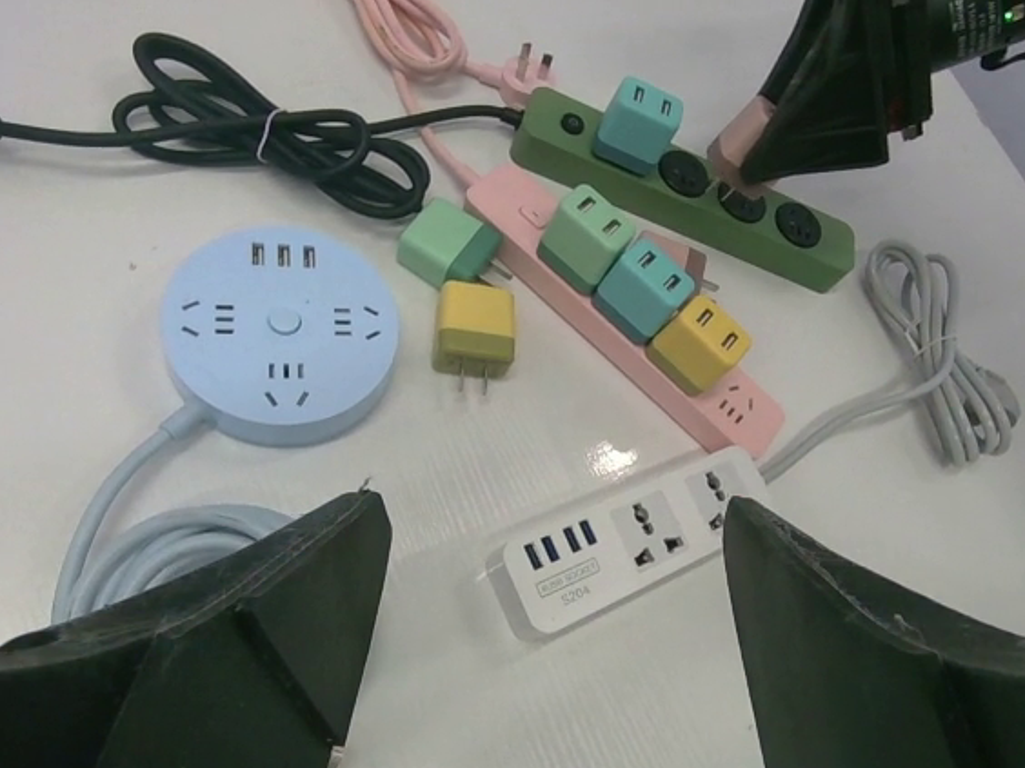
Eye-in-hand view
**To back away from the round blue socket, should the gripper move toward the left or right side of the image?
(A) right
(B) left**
(A)

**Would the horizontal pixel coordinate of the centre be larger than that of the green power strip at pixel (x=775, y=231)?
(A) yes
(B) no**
(B)

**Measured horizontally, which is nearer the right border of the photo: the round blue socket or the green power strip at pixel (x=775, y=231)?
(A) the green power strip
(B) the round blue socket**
(A)

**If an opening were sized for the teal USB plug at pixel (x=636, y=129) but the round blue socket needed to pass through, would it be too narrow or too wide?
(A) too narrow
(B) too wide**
(A)

